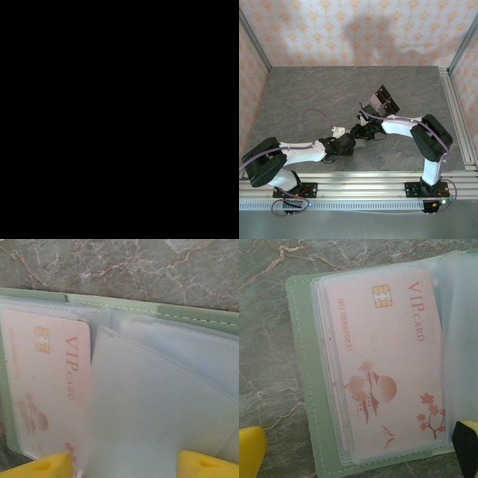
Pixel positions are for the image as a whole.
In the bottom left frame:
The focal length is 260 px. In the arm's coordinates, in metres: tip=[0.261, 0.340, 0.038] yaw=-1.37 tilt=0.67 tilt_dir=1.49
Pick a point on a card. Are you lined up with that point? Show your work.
Card: at (44, 382)
Where the gripper would land if lowered vertically: (139, 449)
Offset right in the picture ~ -0.052 m
Offset up in the picture ~ 0.019 m
Picture right, in the arm's axes = (cos(yaw), sin(yaw)) = (cos(-1.37), sin(-1.37)) = (0.199, -0.980)
Picture up, in the arm's axes = (-sin(yaw), cos(yaw)) = (0.980, 0.199)
Move = offset right * picture right + offset up * picture up = -0.052 * (0.199, -0.980) + 0.019 * (0.980, 0.199) = (0.008, 0.055) m
Target = tip + move = (0.261, 0.340) + (0.008, 0.055) = (0.269, 0.395) m
Distance to move = sqrt(0.008**2 + 0.055**2) = 0.056 m
Lined up (within 0.02 m)? 0.056 >= 0.02, so no
